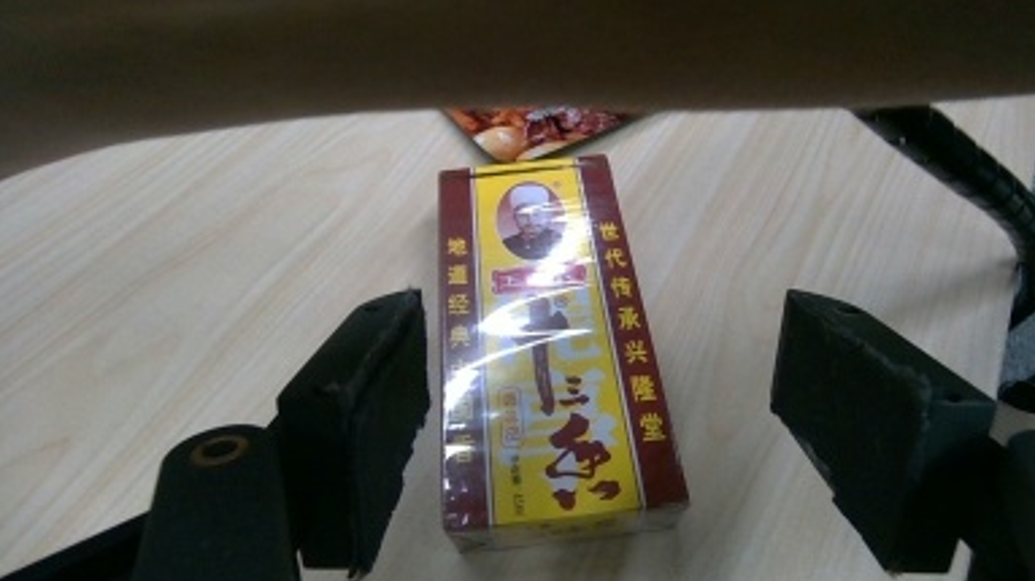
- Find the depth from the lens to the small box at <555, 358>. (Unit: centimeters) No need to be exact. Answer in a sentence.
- The camera sees the small box at <555, 358> at a depth of 16cm.
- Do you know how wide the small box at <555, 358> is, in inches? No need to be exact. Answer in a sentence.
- The real width of the small box at <555, 358> is roughly 2in.
